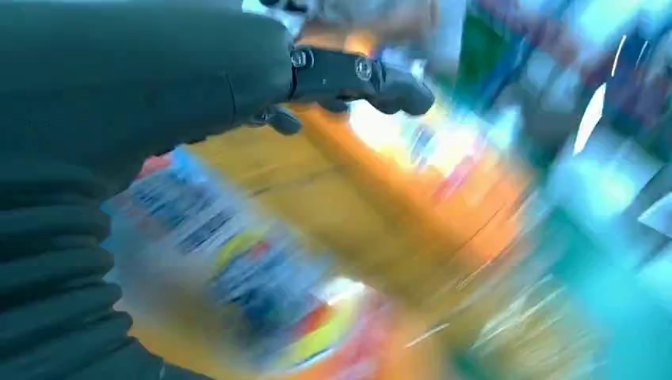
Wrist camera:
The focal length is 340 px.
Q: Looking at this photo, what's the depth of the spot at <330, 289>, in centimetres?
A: 17.1 centimetres
